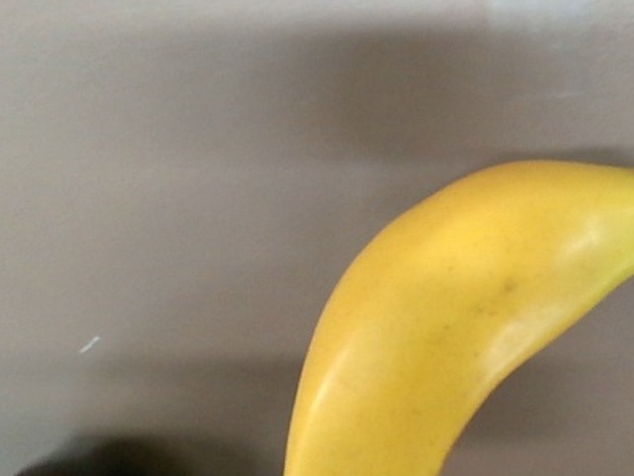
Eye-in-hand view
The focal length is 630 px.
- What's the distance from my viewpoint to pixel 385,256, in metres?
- Estimated at 0.124 m.
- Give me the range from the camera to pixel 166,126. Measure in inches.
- I'd say 6.9 in.
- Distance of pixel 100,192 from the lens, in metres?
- I'd estimate 0.186 m.
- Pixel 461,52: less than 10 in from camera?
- yes
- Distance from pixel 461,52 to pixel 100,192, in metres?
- About 0.106 m apart.
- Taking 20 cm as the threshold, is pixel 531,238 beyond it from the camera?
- no
